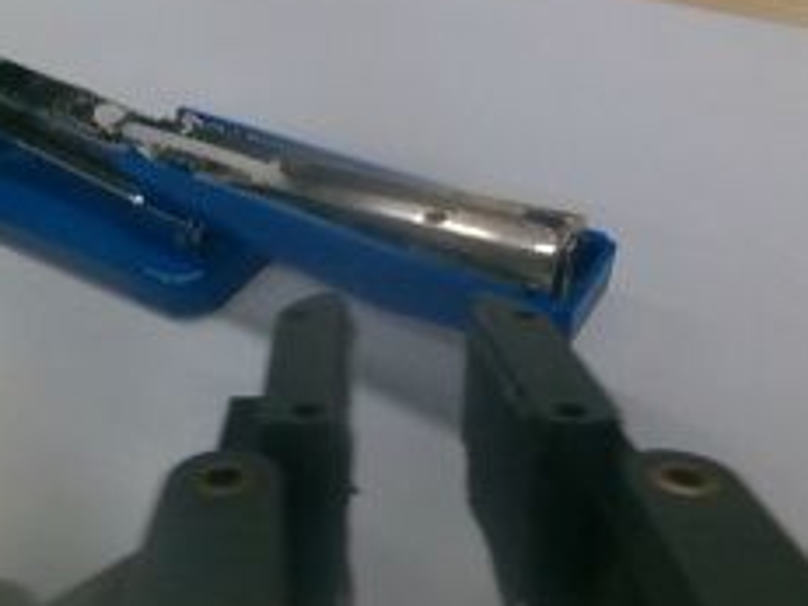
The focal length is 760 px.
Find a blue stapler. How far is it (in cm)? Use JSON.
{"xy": [162, 204], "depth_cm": 18.1}
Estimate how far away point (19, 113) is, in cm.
20.4
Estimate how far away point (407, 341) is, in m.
0.17
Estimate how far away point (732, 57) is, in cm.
25.8
